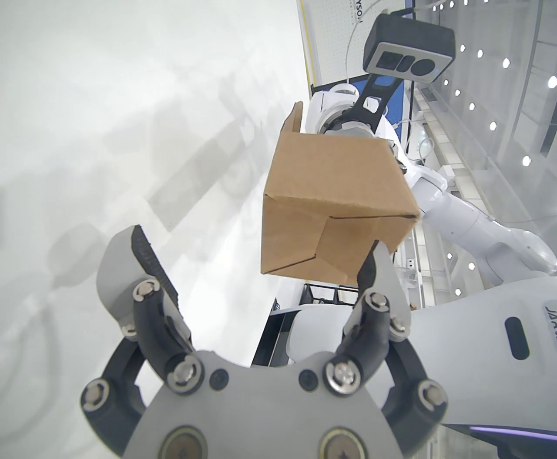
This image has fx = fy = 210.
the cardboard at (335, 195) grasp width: 0.078 metres
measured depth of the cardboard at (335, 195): 0.104 metres
